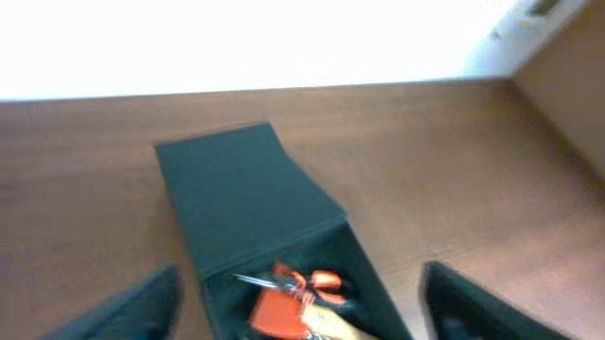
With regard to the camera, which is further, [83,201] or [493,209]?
[493,209]

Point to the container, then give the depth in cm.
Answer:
[240,189], 45.8 cm

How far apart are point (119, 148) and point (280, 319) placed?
1.136ft

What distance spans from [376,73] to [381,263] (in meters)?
0.433

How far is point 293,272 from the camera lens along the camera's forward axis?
41.5 centimetres

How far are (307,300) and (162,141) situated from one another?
1.092 ft

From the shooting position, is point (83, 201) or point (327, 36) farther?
point (327, 36)

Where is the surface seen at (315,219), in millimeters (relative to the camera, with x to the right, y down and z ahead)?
(16, 64, 401)

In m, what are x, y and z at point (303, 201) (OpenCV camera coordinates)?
(0.001, 0.044, 0.435)

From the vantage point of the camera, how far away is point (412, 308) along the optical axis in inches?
17.68

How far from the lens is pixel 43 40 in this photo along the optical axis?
0.415 m

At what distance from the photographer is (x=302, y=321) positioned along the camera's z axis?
0.373m

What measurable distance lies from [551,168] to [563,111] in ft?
0.654

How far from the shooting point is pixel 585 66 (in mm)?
748

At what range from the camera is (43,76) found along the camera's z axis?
0.454m

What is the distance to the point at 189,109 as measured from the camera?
21.34 inches

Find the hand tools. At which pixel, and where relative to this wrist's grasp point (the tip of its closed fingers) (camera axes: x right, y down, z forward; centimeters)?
(287, 297), offset (-1.8, 12.8, 29.2)

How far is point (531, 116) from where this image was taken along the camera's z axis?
2.700 feet

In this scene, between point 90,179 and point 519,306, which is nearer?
point 90,179
